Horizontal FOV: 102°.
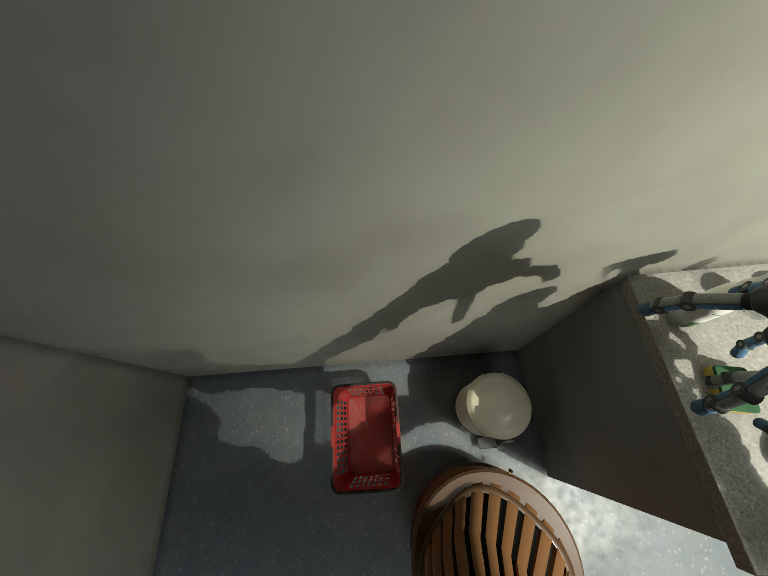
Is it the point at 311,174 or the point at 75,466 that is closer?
the point at 311,174

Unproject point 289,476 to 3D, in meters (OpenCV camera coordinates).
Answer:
(-0.455, 0.907, 1.490)

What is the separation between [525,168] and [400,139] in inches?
7.59

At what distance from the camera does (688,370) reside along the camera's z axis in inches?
28.23

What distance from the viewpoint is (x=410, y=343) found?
1.361m

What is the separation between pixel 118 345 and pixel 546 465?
5.972 ft

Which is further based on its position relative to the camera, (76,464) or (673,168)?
(76,464)

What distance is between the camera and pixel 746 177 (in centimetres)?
49.5

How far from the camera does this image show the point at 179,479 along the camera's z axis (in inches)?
59.80

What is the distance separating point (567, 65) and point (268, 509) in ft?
6.028

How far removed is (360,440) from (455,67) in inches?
61.76

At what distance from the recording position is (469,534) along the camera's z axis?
99.2 centimetres

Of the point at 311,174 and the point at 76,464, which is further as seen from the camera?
the point at 76,464

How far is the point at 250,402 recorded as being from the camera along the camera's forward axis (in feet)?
5.388

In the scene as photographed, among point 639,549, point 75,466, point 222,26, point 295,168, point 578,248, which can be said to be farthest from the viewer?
point 639,549

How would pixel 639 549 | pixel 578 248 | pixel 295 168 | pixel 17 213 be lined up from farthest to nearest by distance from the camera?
1. pixel 639 549
2. pixel 578 248
3. pixel 17 213
4. pixel 295 168

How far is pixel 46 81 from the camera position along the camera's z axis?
0.299 m

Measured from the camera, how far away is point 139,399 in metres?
1.387

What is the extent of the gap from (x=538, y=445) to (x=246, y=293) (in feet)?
4.837

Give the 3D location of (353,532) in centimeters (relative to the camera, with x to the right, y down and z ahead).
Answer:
(-13.6, 109.2, 138.3)

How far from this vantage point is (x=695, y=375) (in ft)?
2.335

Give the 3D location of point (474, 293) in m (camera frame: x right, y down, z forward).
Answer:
(0.255, 0.015, 0.873)

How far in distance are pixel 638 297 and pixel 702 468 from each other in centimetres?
38.4
